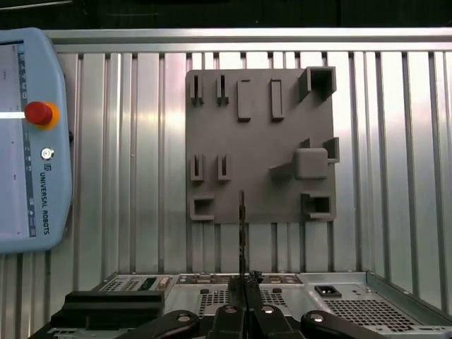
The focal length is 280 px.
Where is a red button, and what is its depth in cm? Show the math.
Pixel: (38, 113)
Edges: (38, 102), (38, 124)
Size in pixels = 124 - 102 = 22 px
True size ≈ 2.8 cm
Depth = focal length · true size / size in pixels = 280 · 2.8 / 22 = 35.6 cm
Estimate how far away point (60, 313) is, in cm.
23.8
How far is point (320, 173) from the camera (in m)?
0.25
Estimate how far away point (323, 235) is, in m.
0.39
